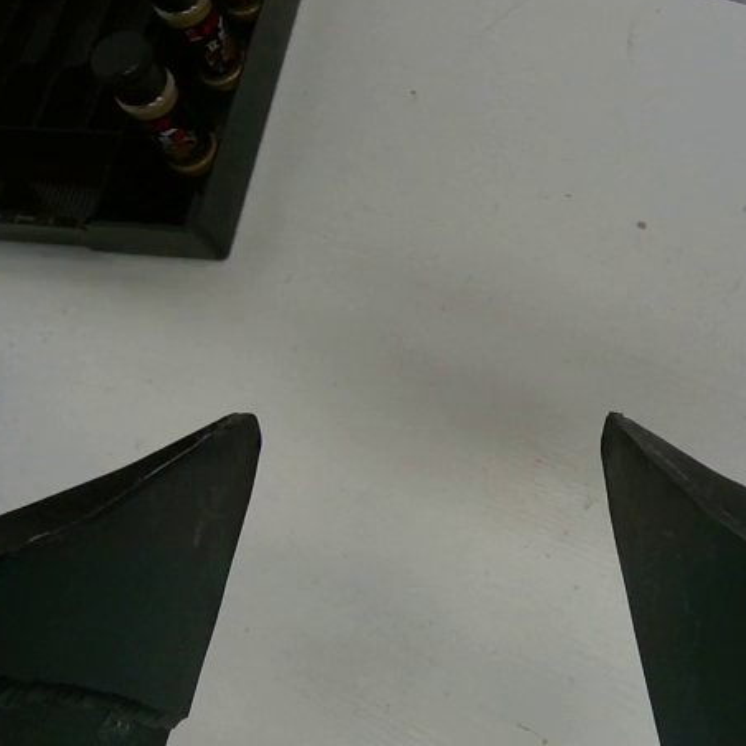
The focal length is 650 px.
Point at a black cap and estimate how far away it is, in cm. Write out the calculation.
Pixel: (122, 60)
Edge pixels: (113, 86), (151, 47)
Size in the image = √((151 - 113)² + (86 - 47)²) = 54 px
Physical size ≈ 3.4 cm
Distance from the camera = focal length · physical size / size in the image = 650 · 3.4 / 54 = 40.9 cm
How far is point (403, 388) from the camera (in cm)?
42.9
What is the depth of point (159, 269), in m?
0.477
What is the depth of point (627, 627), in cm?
36.9
